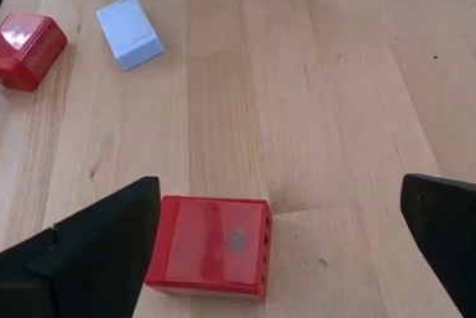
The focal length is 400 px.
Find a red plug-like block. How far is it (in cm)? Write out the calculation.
Pixel: (213, 248)
Edge pixels: (205, 295), (213, 198)
Apparent size = √((213 − 205)² + (295 − 198)²) = 97 px
True size ≈ 4.6 cm
Depth = focal length × true size / apparent size = 400 × 4.6 / 97 = 19.0 cm
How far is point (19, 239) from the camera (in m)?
0.244
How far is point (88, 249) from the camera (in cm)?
7.0
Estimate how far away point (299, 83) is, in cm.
26.8
